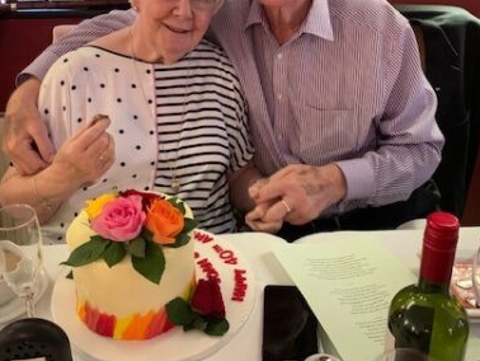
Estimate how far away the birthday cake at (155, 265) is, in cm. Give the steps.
Edge pixels: (72, 279), (219, 280)
True size ≈ 21.7 cm
Apparent size = √((219 - 72)² + (280 - 279)²) = 147 px
Focal length ≈ 630 px
Distance = focal length × true size / apparent size = 630 × 21.7 / 147 = 93.0 cm
